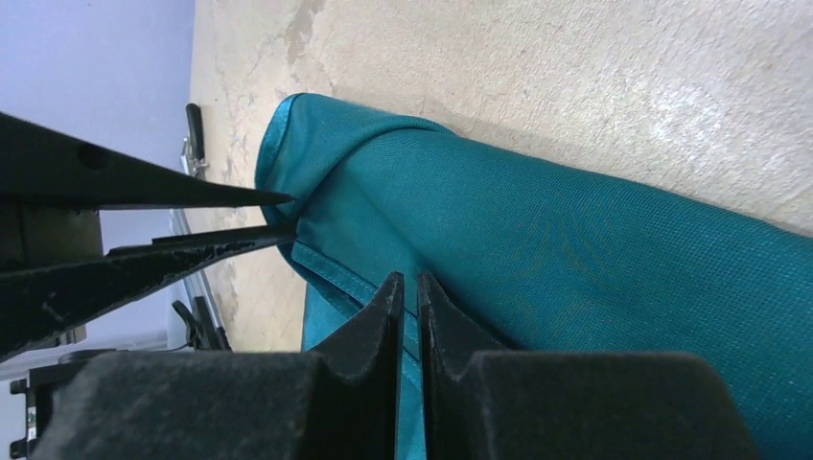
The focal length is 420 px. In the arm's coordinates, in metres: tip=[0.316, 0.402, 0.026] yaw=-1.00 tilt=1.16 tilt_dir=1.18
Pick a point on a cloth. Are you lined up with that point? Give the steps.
Cloth: pixel (593, 264)
Where the gripper would land, going straight down: (435, 276)
Offset right in the image: about 0.066 m
Offset up in the image: about 0.011 m
Image right, in the arm's axes = (cos(yaw), sin(yaw)) = (cos(-1.00), sin(-1.00)) = (0.540, -0.841)
Image up, in the arm's axes = (-sin(yaw), cos(yaw)) = (0.841, 0.540)
Move = offset right * image right + offset up * image up = 0.066 * (0.540, -0.841) + 0.011 * (0.841, 0.540) = (0.045, -0.050) m
Goal = tip + move = (0.316, 0.402) + (0.045, -0.050) = (0.361, 0.352) m
Length of the move = sqrt(0.045^2 + (-0.050)^2) = 0.067 m
Lined up (within 0.02 m)? 0.067 >= 0.02, so no
